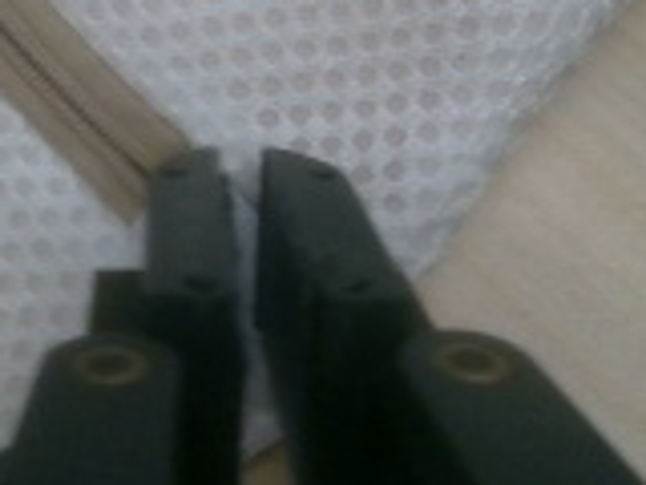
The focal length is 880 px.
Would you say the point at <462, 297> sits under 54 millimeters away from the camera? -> No
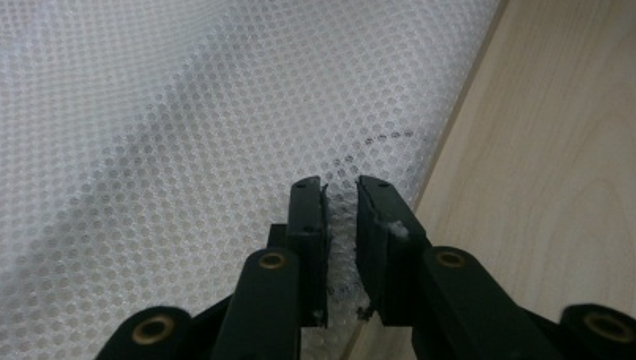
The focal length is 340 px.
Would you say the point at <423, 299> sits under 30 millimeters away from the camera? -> No
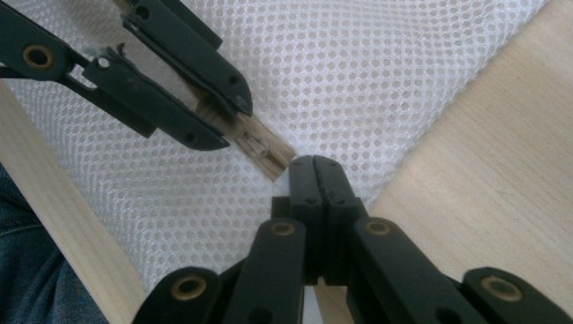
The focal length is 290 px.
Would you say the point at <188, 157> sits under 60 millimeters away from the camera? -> No
